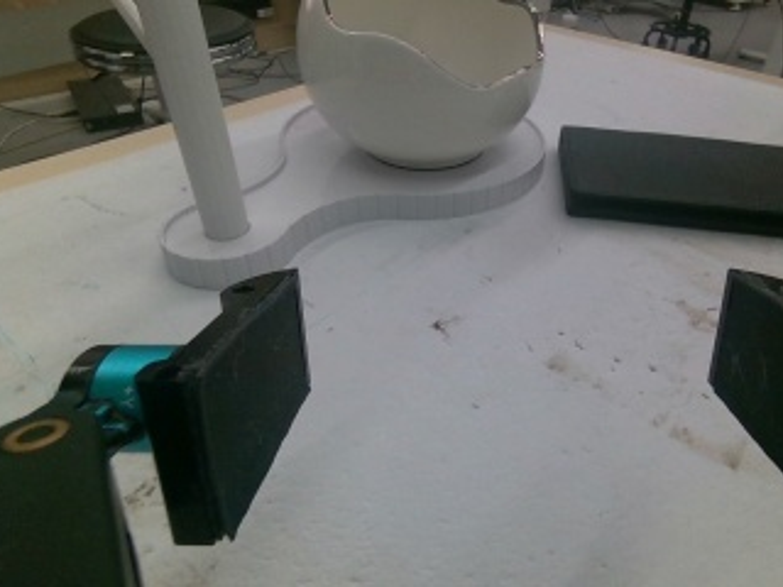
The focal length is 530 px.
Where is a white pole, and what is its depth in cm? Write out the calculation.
Pixel: (211, 177)
Edge pixels: (175, 122), (222, 111)
Size in pixels = sqrt((222 - 175)^2 + (122 - 111)^2) = 48 px
True size ≈ 1.9 cm
Depth = focal length * true size / size in pixels = 530 * 1.9 / 48 = 21.0 cm
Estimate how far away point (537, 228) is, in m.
0.290
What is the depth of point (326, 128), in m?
0.349
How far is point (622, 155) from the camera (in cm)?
32.6
